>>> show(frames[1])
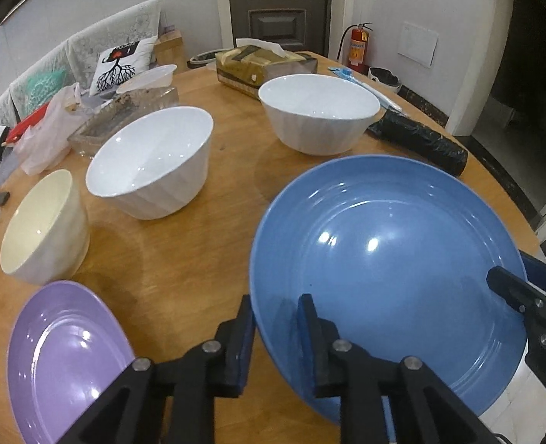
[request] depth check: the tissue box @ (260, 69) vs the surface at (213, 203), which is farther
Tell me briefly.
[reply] The tissue box @ (260, 69) sits farther back.
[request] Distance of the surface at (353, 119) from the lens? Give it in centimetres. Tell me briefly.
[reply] It's about 17.1cm away.
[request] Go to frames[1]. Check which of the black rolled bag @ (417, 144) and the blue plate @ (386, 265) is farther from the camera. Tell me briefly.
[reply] It's the black rolled bag.
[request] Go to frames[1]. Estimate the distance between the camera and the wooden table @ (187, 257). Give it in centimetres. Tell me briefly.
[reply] Around 17.4cm.
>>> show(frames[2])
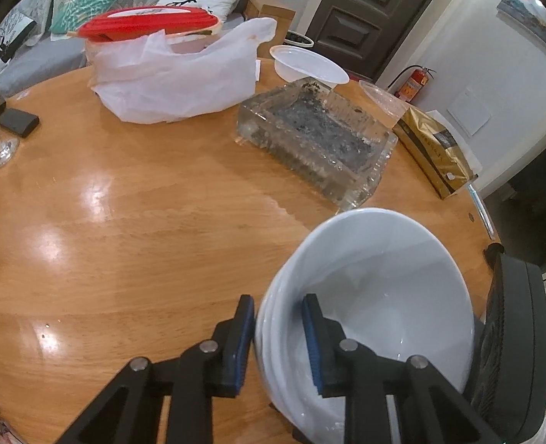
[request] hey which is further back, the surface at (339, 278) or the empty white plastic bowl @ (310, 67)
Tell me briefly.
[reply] Looks like the empty white plastic bowl @ (310, 67).
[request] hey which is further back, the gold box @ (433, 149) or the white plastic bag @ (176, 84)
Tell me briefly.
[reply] The gold box lies farther out.
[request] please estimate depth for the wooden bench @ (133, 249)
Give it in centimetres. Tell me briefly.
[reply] 15.4cm from the camera.
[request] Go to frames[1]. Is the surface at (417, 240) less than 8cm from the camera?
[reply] no
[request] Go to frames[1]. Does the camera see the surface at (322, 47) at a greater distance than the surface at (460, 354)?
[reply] yes
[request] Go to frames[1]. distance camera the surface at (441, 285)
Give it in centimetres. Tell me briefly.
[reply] 13.8cm from the camera.
